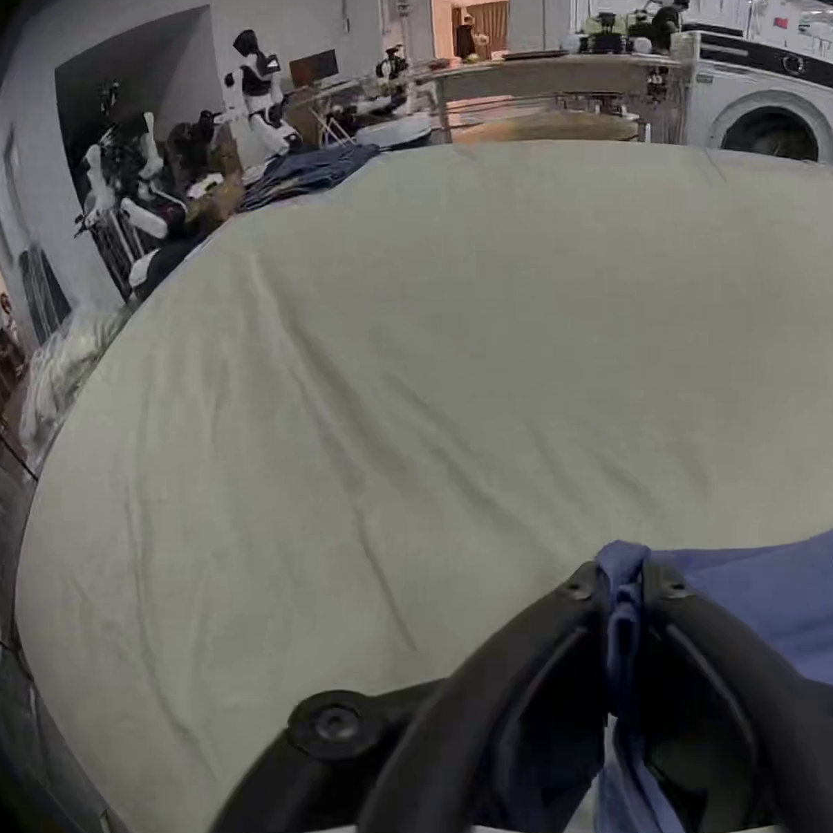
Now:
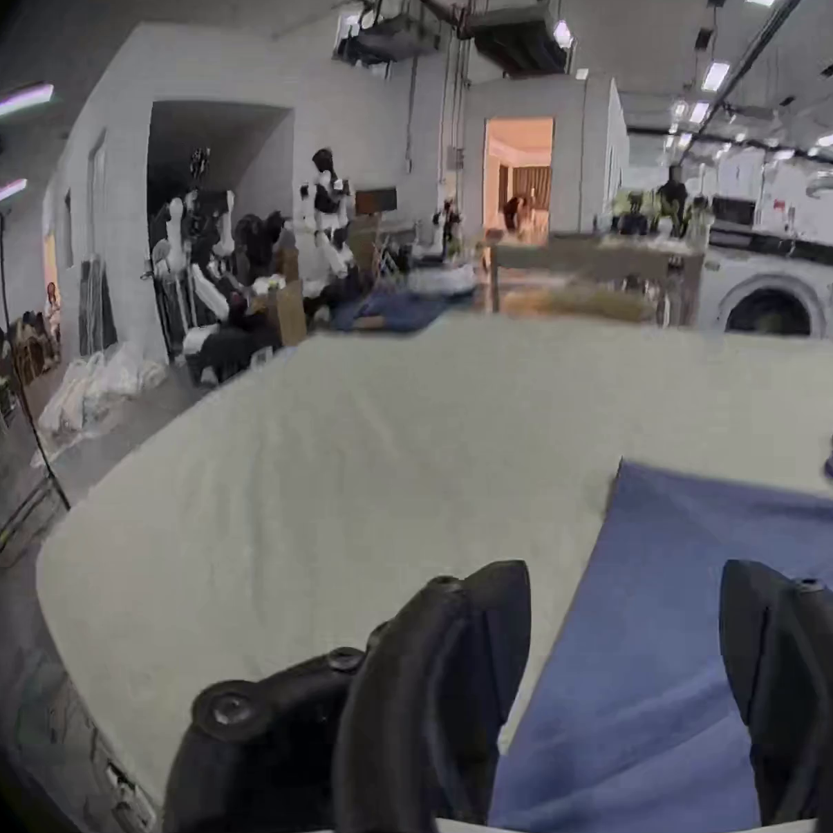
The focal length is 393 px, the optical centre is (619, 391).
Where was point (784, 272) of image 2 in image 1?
[789, 90]
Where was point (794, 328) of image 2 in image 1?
[801, 154]
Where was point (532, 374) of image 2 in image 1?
[479, 203]
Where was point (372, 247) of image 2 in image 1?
[315, 116]
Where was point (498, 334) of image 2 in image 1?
[440, 165]
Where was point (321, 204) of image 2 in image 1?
[250, 87]
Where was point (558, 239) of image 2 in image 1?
[516, 60]
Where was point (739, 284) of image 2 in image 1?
[736, 100]
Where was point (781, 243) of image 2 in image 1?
[787, 59]
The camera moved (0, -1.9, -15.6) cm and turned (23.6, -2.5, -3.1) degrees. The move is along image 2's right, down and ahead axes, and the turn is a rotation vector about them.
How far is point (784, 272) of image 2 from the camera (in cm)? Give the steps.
Match in image 1: (789, 90)
Lens distortion: too large to triangulate
Depth by eye ≈ 131.4 cm
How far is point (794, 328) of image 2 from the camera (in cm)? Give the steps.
Match in image 1: (801, 154)
Lens distortion: too large to triangulate
Depth by eye ≈ 144.0 cm
